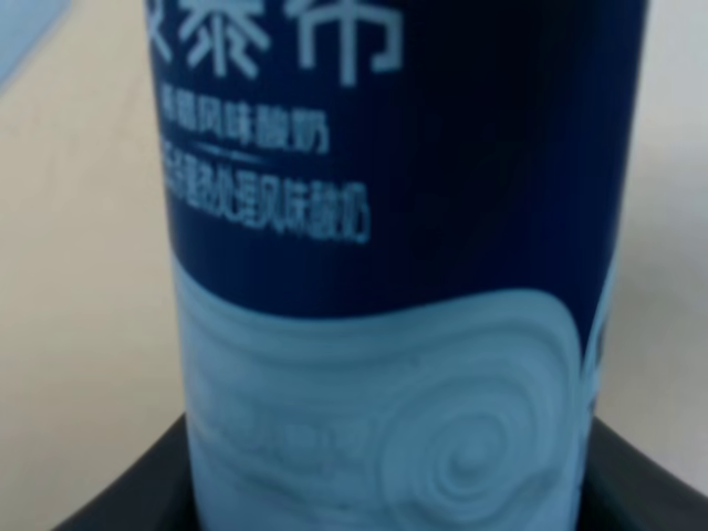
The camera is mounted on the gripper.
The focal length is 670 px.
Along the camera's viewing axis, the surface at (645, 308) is 0.36 meters out.
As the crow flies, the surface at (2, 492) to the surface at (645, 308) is 0.36 meters.
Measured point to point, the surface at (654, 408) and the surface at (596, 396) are 0.03 meters apart.
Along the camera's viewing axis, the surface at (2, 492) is 0.37 meters out.
